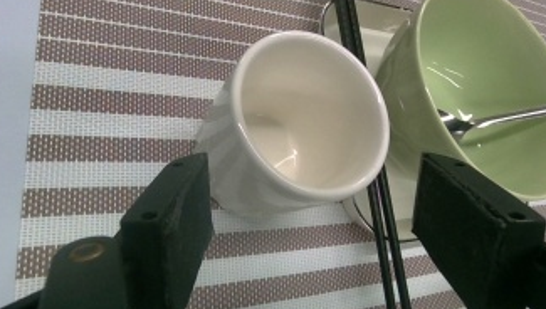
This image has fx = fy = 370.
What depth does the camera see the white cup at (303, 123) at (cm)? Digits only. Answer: 17.8
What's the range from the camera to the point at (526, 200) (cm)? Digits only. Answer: 16.4
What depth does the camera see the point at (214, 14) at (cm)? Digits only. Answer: 20.3
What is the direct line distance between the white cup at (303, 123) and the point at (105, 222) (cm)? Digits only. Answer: 9.9
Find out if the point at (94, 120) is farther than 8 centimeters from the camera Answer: yes
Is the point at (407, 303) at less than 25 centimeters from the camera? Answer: yes
